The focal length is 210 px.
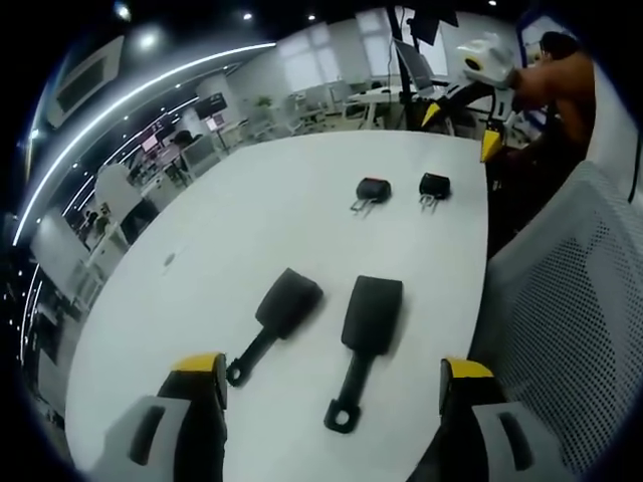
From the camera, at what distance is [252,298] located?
27.0 cm

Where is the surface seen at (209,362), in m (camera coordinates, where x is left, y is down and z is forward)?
(0.060, 0.054, 0.085)

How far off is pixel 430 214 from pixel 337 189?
0.597 feet

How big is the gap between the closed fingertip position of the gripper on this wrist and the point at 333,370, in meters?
0.090

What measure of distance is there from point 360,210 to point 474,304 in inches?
8.72

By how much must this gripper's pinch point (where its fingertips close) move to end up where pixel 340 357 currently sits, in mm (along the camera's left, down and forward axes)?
(-7, 45, 79)

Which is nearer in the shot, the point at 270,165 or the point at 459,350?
the point at 459,350

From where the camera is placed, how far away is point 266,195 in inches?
17.66

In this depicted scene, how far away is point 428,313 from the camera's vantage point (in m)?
0.202

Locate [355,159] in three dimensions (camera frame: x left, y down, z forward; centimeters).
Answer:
(-6.1, -22.8, 47.0)

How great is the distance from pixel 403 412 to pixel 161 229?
29.88 inches

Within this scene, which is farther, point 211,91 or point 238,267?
point 211,91

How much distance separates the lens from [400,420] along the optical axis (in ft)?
0.455

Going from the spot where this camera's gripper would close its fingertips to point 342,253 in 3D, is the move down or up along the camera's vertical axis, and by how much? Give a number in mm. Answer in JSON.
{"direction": "up", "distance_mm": 60}

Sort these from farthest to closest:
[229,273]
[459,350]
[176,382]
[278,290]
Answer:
[229,273]
[278,290]
[459,350]
[176,382]

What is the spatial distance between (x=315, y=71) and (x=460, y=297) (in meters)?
4.879

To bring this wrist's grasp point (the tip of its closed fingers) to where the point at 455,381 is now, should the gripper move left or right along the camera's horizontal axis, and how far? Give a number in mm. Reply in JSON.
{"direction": "right", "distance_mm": 52}

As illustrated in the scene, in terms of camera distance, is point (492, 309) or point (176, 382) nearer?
point (176, 382)

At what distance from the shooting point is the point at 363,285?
0.212 meters

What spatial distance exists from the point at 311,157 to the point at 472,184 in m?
0.409

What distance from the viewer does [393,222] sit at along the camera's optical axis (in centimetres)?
30.0

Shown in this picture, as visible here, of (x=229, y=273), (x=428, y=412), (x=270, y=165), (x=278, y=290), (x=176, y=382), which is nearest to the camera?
(x=176, y=382)

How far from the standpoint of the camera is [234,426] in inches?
6.01

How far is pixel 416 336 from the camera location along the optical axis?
189 mm

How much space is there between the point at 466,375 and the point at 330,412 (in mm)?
136

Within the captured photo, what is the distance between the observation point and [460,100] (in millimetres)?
219

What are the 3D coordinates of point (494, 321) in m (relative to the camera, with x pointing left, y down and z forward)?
(-0.174, 0.071, 0.166)
